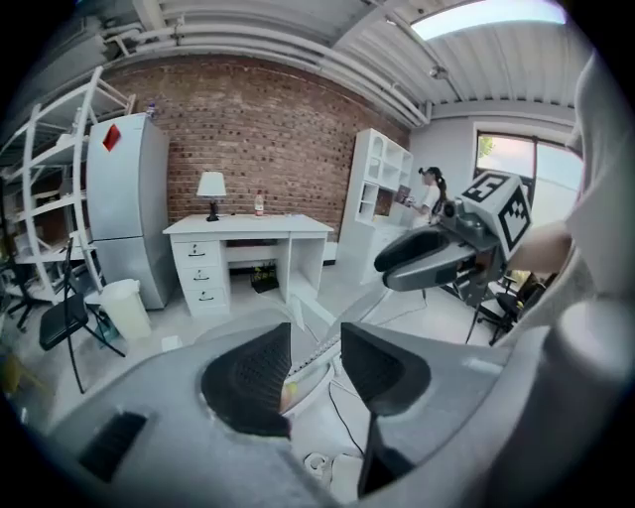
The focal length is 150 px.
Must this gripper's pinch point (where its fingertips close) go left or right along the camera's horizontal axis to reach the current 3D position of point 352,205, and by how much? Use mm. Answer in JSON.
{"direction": "right", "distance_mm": 449}

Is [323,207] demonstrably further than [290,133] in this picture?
Yes

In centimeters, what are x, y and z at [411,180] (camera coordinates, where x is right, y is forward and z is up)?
(164.1, 221.1, 122.8)

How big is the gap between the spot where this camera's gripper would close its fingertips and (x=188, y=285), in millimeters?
1217

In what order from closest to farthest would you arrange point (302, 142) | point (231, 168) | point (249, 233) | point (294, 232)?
point (249, 233) → point (294, 232) → point (231, 168) → point (302, 142)

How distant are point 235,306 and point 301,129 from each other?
192.7 centimetres

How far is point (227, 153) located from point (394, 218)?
98.96 inches

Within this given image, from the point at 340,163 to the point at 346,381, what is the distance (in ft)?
7.13

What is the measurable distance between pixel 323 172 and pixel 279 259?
3.818 feet

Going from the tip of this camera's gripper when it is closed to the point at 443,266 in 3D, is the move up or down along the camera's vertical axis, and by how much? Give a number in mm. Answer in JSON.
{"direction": "up", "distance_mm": 37}

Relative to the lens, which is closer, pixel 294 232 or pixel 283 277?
pixel 294 232

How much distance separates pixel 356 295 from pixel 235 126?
7.125ft

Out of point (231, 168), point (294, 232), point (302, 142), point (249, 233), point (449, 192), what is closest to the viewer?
point (249, 233)

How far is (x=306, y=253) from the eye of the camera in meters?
1.61

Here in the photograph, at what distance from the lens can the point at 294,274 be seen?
66.77 inches

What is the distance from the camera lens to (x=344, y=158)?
1.74 metres

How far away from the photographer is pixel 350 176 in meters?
1.82

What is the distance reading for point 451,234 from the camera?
14.5cm

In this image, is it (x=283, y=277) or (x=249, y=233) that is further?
(x=283, y=277)

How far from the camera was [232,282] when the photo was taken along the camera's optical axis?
150.2 centimetres

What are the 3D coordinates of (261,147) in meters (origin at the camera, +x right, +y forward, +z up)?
(-0.565, 1.298, 1.054)

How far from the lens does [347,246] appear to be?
196.8 centimetres

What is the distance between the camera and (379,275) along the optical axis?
1.90 meters

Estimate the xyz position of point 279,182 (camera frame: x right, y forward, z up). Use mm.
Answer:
(-408, 1519, 746)

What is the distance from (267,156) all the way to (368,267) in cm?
167.4

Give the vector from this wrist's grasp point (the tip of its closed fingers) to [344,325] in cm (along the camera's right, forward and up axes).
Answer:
(1.1, -1.7, 0.3)

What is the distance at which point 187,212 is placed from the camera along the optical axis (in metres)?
1.20
